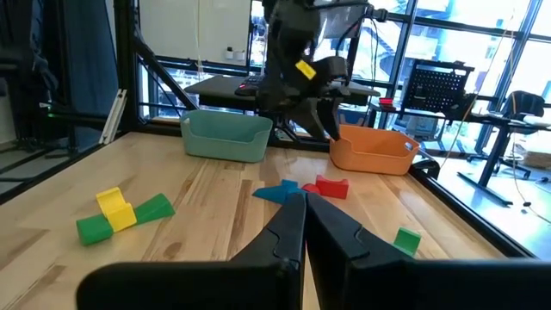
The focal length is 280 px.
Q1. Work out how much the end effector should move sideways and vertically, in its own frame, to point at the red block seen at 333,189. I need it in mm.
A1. right: 85, then down: 181

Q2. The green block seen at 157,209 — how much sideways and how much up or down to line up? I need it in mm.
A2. left: 184, then down: 152

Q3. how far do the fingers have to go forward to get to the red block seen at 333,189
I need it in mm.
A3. 366

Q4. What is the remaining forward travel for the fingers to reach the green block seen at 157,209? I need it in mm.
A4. 244

